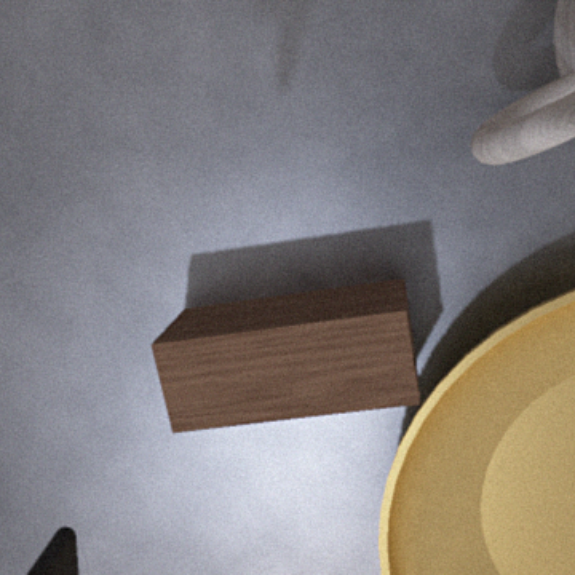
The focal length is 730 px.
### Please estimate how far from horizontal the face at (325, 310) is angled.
around 90 deg

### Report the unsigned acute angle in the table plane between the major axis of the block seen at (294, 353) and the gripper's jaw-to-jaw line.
around 10 deg

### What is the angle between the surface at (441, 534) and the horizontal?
around 23 deg

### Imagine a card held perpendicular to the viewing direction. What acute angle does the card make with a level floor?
around 18 deg

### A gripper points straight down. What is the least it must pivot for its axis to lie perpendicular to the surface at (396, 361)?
around 0 deg

